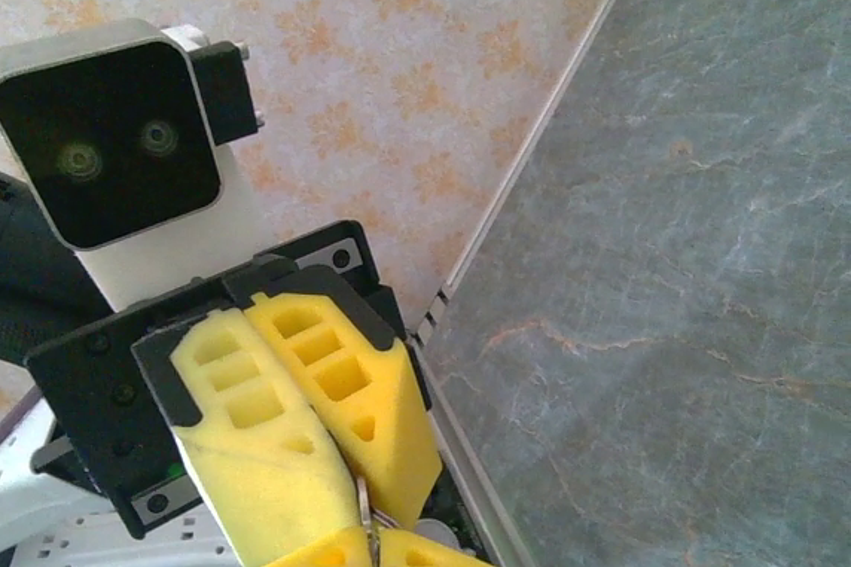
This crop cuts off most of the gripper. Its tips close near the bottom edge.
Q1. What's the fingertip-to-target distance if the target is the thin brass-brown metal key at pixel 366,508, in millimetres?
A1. 8 mm away.

